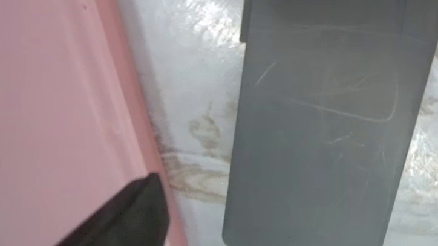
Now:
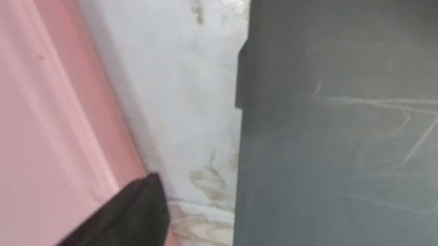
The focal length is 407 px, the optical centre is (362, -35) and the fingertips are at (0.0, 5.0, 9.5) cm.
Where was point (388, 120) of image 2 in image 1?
[355, 42]
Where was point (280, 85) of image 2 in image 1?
[275, 18]
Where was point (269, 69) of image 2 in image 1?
[267, 5]
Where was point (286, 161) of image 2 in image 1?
[278, 82]
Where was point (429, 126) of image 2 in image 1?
[384, 46]
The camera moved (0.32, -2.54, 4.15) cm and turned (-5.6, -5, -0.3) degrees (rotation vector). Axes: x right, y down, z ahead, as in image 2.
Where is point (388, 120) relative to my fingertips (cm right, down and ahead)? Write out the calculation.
Same point in image 1: (355, 42)
Lens distortion: small
Corrected for the turn = (355, 42) rotated by (5.6, 5, 0.3) degrees = (390, 2)
Disparity in y = 2 - 120 = -118 px
Pixels from centre = 2 - (-35) = 37 px
Depth = (focal length * move down - pixels from centre * move ahead) / disparity = (407 * (-2.54) - 37 * 4.15) / (-118) = (-1033.78 - 153.55) / (-118) = -1187.33 / (-118) = 10.1 cm
Right of the camera: about 0.6 cm
Down from the camera: about 3.6 cm
Offset = (right, down, depth) - fingertips = (0.6, 3.6, 10.1) - (0.0, 5.0, 9.5) = (0.6, -1.4, 0.6) cm
Between the fingers? maybe
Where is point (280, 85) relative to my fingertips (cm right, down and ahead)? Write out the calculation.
Same point in image 1: (275, 18)
Lens distortion: small
Corrected for the turn = (275, 18) rotated by (5.6, 5, 0.3) degrees = (312, -23)
Disparity in y = -23 - 85 = -108 px
Pixels from centre = -23 - (-35) = 12 px
Depth = (focal length * move down - pixels from centre * move ahead) / disparity = (407 * (-2.54) - 12 * 4.15) / (-108) = (-1033.78 - 49.8) / (-108) = -1083.58 / (-108) = 10.0 cm
Right of the camera = (x - centre x) * depth / focal length = (280 - 362) * 10.0 / 407 = -2.0 cm
Down from the camera = (y - centre y) * depth / focal length = (85 - (-35)) * 10.0 / 407 = 2.9 cm
Offset = (right, down, depth) - fingertips = (-2.0, 2.9, 10.0) - (0.0, 5.0, 9.5) = (-2.0, -2.1, 0.5) cm
Between the fingers? no
